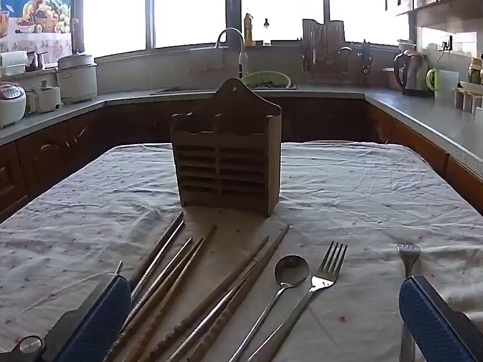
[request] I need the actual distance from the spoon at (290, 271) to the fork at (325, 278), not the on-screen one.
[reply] That's roughly 3.7 cm.
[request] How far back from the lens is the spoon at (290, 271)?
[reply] I'd estimate 32.5 cm.
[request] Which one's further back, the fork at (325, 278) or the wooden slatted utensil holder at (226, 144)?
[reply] The wooden slatted utensil holder lies farther out.
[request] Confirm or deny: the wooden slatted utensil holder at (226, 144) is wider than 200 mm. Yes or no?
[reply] No
